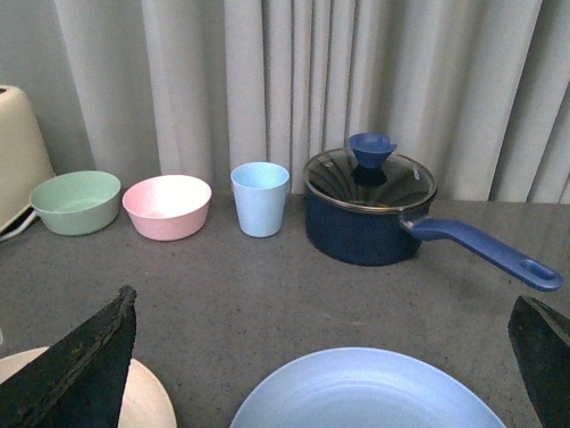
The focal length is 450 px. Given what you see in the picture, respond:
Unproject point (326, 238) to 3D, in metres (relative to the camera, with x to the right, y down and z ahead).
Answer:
(0.051, 0.031, 0.558)

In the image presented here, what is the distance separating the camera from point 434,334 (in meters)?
0.460

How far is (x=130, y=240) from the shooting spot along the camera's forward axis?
0.589 metres

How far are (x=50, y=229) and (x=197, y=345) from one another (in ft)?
0.980

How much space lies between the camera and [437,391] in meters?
0.383

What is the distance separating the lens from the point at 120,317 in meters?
0.091

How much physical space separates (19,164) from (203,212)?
0.858 feet

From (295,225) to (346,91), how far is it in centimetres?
19.3

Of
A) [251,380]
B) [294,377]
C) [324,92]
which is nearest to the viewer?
[294,377]

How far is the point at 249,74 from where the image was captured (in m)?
0.586

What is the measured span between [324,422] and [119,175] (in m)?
0.512

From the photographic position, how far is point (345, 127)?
2.089 feet

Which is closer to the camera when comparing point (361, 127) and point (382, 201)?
point (382, 201)

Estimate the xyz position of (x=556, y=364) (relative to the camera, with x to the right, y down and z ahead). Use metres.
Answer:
(0.051, 0.029, 0.085)

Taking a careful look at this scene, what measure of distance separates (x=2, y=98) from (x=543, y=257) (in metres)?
0.731

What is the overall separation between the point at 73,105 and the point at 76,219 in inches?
8.09

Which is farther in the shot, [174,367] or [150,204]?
[150,204]

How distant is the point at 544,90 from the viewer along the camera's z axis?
587 millimetres

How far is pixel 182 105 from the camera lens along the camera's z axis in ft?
2.044

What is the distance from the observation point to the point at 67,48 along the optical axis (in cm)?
58.7

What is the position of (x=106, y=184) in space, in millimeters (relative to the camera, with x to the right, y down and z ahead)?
(-264, -44, 664)

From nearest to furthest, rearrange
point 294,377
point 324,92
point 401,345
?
1. point 294,377
2. point 401,345
3. point 324,92

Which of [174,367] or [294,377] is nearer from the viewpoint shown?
[294,377]
